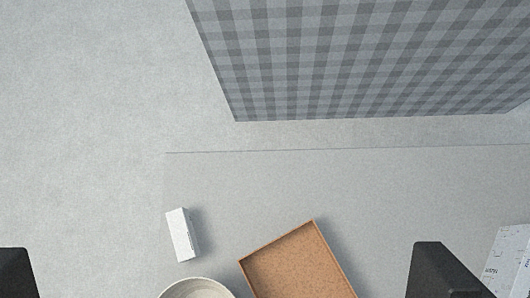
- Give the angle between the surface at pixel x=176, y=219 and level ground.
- 0°
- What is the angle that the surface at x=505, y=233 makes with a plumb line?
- 0°
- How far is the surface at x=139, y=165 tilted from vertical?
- 90°
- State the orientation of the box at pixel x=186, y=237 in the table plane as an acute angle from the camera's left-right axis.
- 70°
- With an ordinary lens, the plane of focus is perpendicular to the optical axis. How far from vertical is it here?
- 74°
